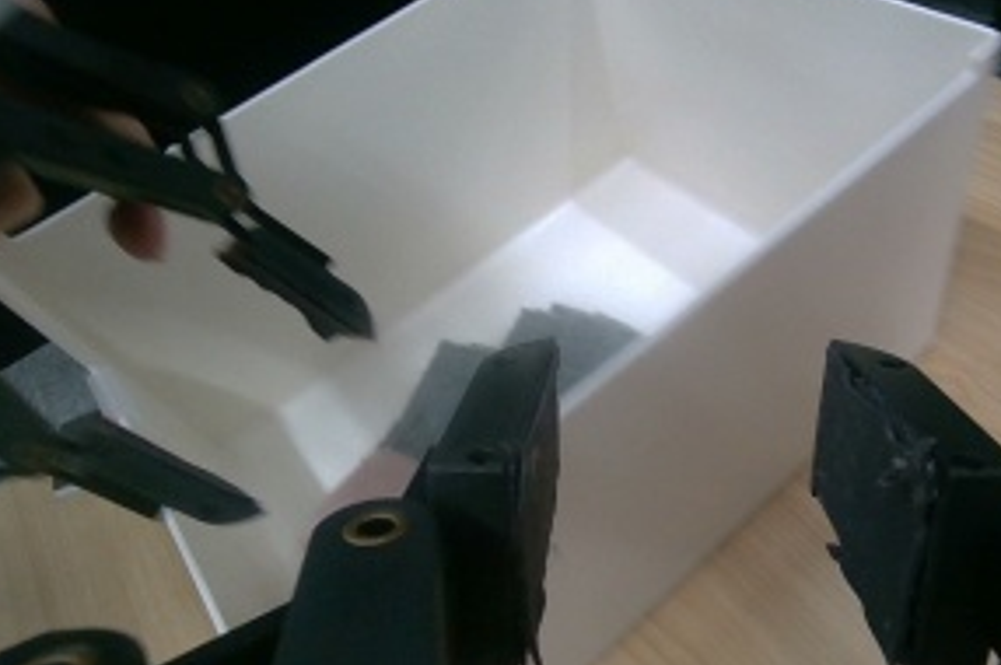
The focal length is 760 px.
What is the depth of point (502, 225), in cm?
41.0
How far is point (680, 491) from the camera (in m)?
0.247
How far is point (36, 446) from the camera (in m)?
0.161
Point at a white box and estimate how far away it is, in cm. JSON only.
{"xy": [645, 134], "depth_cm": 41.1}
